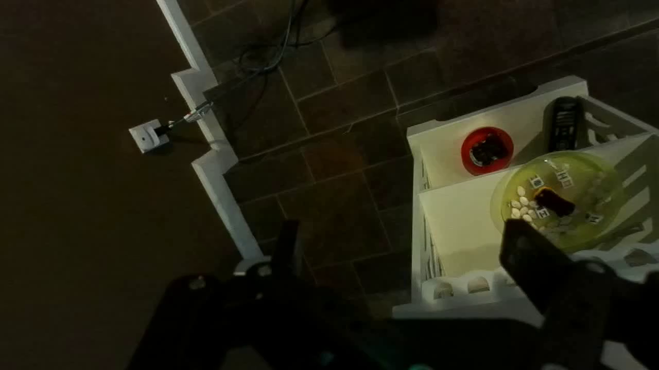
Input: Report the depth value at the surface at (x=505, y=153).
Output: It's 89.4 cm away.
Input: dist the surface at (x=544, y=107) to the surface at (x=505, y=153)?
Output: The distance is about 13.2 cm.
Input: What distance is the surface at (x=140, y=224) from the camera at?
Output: Approximately 93.6 cm.
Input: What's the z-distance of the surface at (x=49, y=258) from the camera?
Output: Roughly 72.1 cm.
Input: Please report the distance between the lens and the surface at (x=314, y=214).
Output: Depth: 129.4 cm.
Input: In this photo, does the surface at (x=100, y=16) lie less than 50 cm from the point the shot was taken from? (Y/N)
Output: N
